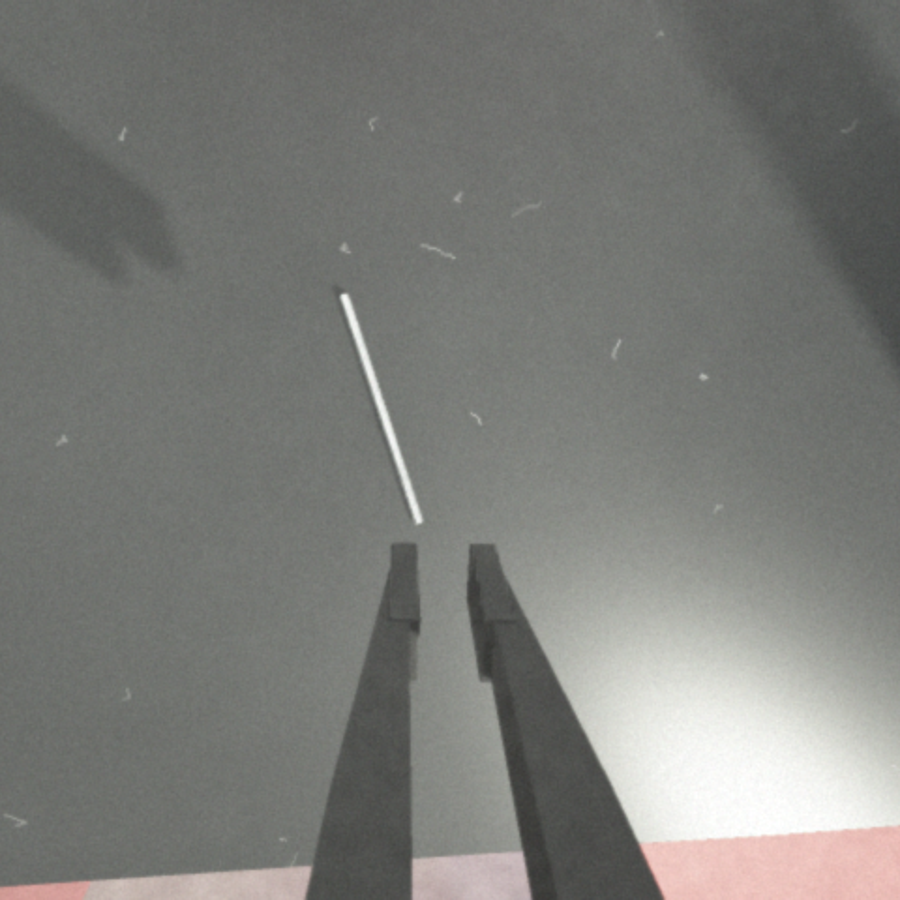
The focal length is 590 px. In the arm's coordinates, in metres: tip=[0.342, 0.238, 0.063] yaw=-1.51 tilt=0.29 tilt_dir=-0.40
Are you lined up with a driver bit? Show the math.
Driver bit: pixel (381, 407)
Spot straight below the gripper: (403, 507)
Gap right in the image ≈ -0.008 m
Gap up in the image ≈ 0.037 m
Image right, in the arm's axes = (cos(yaw), sin(yaw)) = (cos(-1.51), sin(-1.51)) = (0.061, -0.998)
Image up, in the arm's axes = (-sin(yaw), cos(yaw)) = (0.998, 0.061)
Move = gap right × image right + gap up × image up = -0.008 × (0.061, -0.998) + 0.037 × (0.998, 0.061) = (0.036, 0.010) m
Goal = tip + move = (0.342, 0.238) + (0.036, 0.010) = (0.378, 0.248) m
Distance to move = √(0.036² + 0.010²) = 0.037 m
Lined up (within 0.02 m)? 0.037 ≥ 0.02, so no
